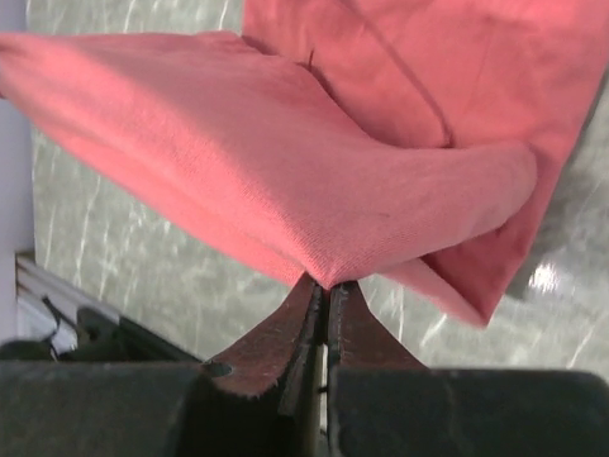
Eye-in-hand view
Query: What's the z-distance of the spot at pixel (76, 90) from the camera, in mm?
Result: 228 millimeters, roughly.
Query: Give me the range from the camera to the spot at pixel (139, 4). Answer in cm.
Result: I'd estimate 49.7 centimeters.
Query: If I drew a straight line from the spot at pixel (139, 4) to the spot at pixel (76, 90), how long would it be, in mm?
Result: 319 millimeters
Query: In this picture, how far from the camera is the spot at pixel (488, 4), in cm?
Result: I'd estimate 26.6 centimeters.
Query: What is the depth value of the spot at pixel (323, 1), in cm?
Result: That's 33.6 centimeters.
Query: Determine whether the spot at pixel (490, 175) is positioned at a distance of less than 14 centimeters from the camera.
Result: nope
